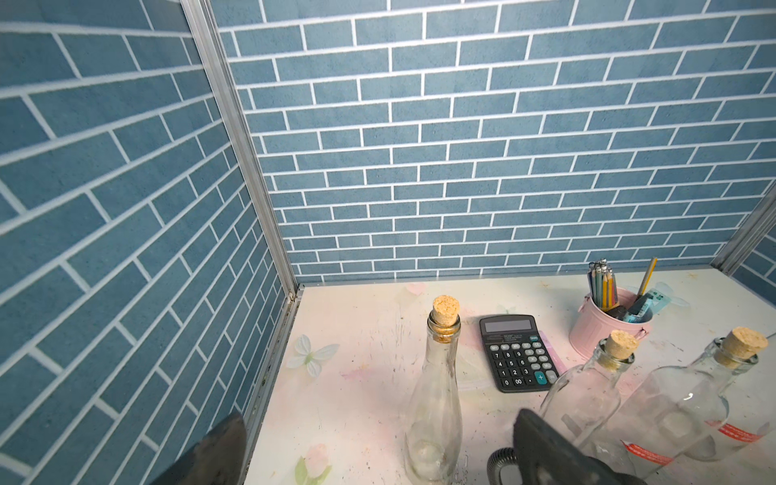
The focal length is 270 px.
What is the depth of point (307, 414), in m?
0.504
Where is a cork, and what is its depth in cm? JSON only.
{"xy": [445, 310], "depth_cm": 22.2}
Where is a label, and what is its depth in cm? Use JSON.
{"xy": [631, 447], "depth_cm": 34.7}
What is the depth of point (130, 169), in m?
0.330
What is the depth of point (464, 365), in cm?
55.2
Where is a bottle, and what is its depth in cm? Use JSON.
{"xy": [580, 403], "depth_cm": 30.5}
